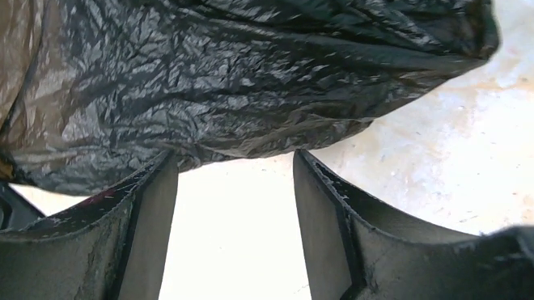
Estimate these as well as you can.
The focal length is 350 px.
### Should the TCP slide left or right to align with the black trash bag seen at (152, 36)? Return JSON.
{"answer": "left"}

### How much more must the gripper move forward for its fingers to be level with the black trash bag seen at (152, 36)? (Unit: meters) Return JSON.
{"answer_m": 0.066}

